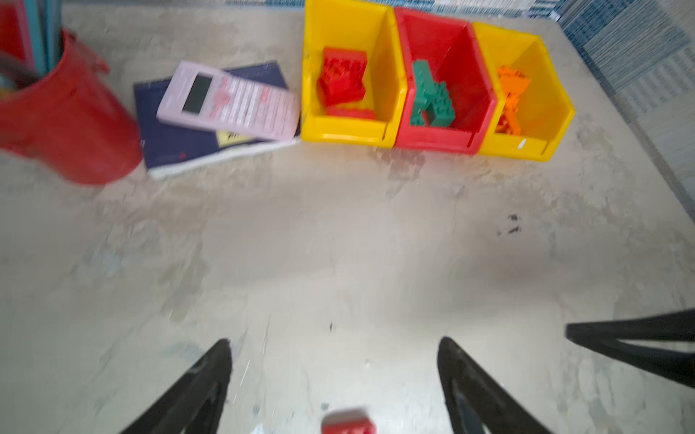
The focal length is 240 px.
Horizontally speaking, is the round red pencil cup at (x=66, y=124) between the calculator at (x=211, y=100) and the right edge of the image?
=> no
If this photo were rotated 90 degrees counterclockwise, would the calculator at (x=211, y=100) be below or above the round red pencil cup at (x=66, y=124)?
=> above
Dragging both straight at the camera, does the calculator at (x=211, y=100) reach it after the round red pencil cup at (x=66, y=124)?
=> yes
In the OpenGL convention, where the camera looks down the negative z axis, which object has the more negative z value, the calculator at (x=211, y=100) or the round red pencil cup at (x=66, y=124)?
=> the calculator
